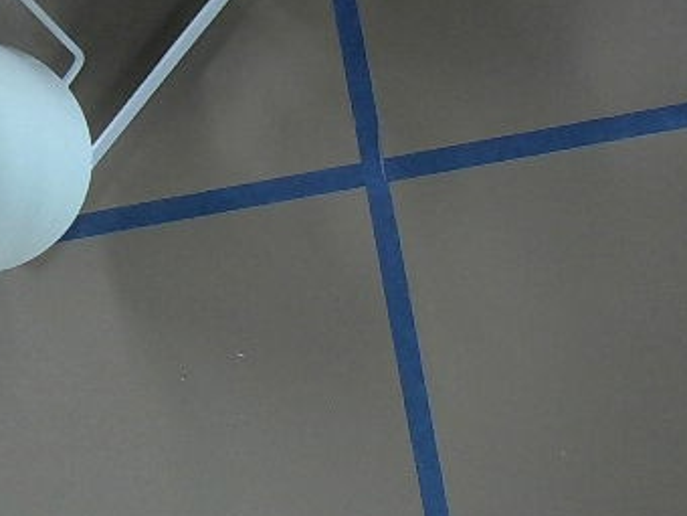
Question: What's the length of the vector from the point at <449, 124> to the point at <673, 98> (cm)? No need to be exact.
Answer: about 9 cm

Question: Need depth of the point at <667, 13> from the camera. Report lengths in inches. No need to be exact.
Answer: about 15 in

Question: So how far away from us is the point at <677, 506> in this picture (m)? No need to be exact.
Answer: about 0.37 m

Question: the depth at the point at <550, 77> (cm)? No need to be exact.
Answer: about 38 cm

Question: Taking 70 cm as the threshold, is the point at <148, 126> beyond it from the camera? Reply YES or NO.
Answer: NO

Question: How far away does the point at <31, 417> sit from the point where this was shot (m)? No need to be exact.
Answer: about 0.39 m

